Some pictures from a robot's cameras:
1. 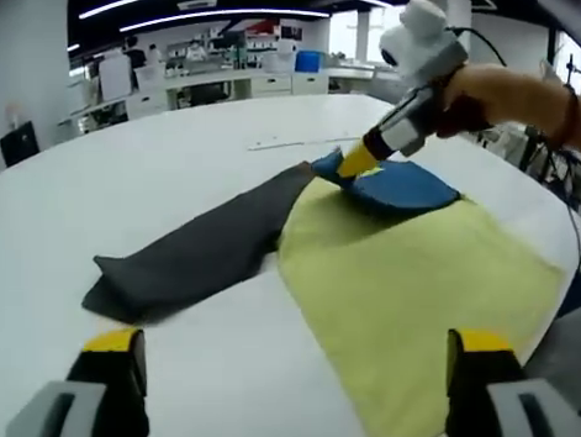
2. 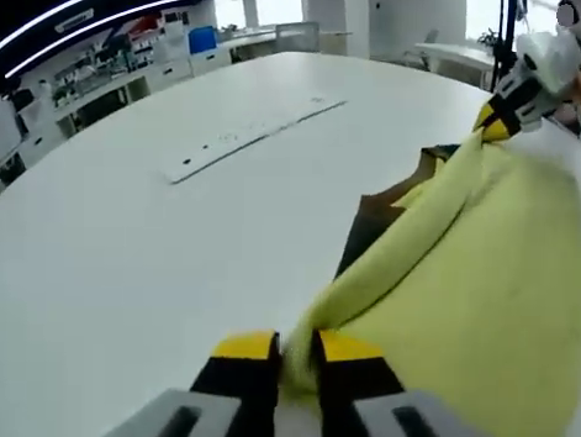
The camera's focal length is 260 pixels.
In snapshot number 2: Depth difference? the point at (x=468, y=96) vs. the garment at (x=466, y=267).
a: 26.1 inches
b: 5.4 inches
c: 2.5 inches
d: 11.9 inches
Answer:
d: 11.9 inches
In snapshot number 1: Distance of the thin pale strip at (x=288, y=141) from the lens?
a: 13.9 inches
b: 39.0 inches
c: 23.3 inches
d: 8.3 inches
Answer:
c: 23.3 inches
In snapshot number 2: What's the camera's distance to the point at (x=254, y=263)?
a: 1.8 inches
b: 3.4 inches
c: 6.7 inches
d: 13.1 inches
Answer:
c: 6.7 inches
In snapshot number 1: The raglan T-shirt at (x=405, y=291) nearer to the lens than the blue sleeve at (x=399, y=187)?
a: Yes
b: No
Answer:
a: Yes
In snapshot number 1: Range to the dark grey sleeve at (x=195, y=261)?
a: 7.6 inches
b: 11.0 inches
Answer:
b: 11.0 inches
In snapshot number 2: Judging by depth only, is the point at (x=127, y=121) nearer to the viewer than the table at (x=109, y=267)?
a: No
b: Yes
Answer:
a: No
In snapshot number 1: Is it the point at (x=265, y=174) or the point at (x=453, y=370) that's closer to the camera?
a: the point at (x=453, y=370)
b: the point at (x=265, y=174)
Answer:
a: the point at (x=453, y=370)
